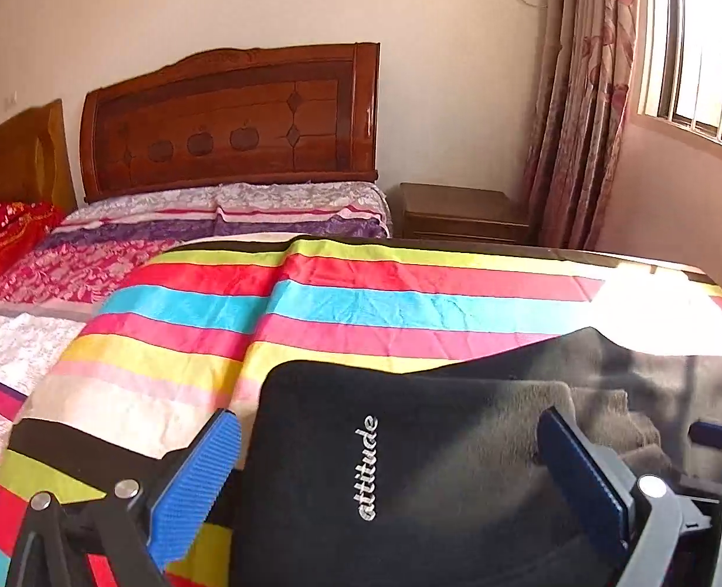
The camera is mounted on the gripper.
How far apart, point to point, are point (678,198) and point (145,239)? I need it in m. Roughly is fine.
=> about 1.62m
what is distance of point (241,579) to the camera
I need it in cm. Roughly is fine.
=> about 14cm
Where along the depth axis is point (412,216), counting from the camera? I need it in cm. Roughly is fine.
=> about 121cm
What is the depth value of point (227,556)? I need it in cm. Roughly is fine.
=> about 17cm
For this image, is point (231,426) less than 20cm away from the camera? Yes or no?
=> yes
